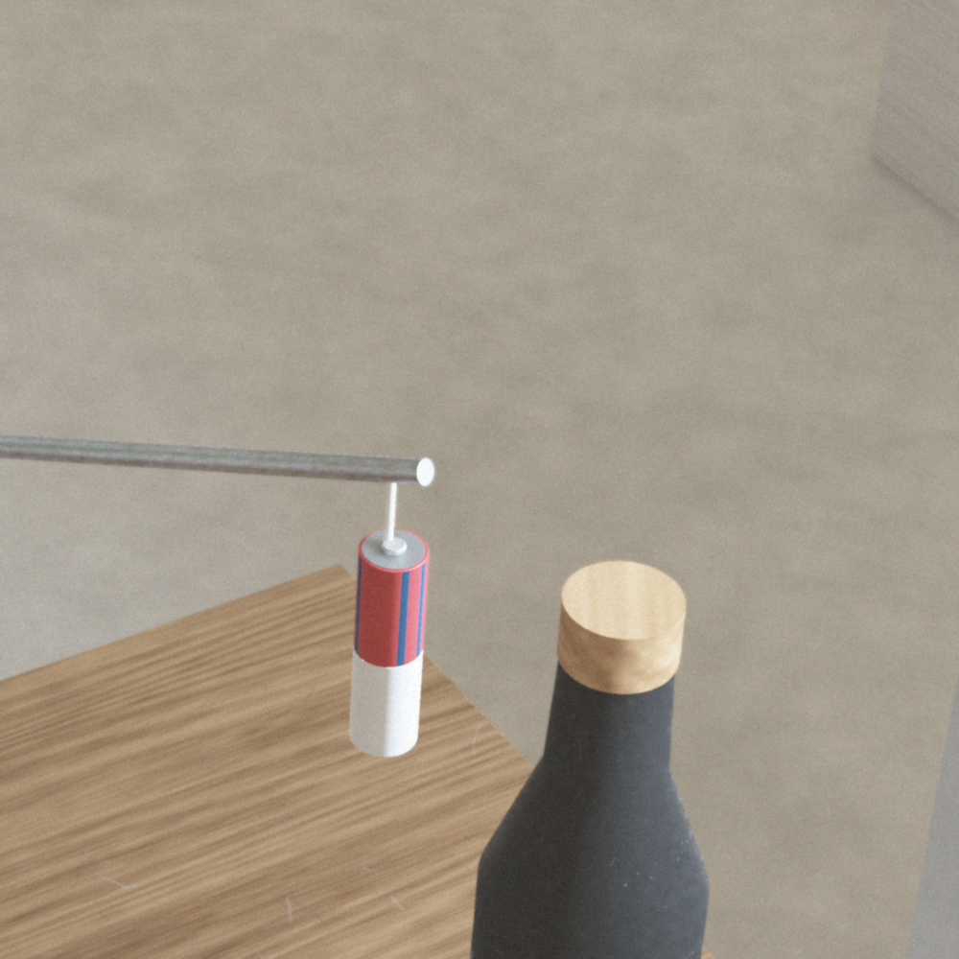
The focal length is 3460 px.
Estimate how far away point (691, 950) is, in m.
0.883
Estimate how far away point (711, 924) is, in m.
2.312
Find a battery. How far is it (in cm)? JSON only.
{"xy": [387, 643], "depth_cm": 70.5}
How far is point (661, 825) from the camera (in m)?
0.862
